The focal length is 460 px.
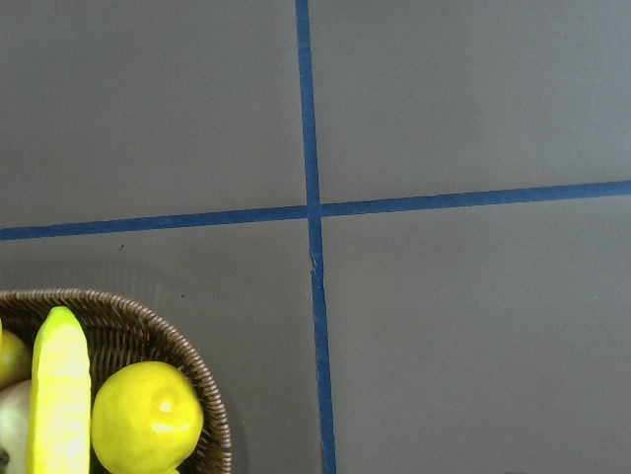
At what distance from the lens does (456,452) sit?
337 mm

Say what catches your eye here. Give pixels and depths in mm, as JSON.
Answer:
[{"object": "round yellow fruit", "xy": [149, 415], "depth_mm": 289}]

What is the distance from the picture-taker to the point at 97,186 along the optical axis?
1.218ft

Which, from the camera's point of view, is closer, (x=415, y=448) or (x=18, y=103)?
(x=415, y=448)

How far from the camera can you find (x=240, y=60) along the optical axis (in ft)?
1.18

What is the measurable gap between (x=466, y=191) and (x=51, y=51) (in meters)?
0.35

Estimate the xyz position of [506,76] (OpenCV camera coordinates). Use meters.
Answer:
(0.141, -0.118, 0.338)

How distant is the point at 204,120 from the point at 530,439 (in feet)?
1.13

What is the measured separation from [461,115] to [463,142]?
0.068 feet

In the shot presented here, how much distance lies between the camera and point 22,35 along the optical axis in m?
0.38

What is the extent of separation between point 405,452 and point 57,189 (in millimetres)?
346

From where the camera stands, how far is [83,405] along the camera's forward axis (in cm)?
29.6

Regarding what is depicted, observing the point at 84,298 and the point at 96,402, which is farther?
the point at 84,298

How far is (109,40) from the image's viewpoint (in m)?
0.37

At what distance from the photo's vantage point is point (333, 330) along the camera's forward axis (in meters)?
0.35

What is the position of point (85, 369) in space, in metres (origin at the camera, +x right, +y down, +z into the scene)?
(-0.158, 0.091, 0.310)

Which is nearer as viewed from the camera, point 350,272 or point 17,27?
point 350,272

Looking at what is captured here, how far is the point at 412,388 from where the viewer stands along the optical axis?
34.2 centimetres
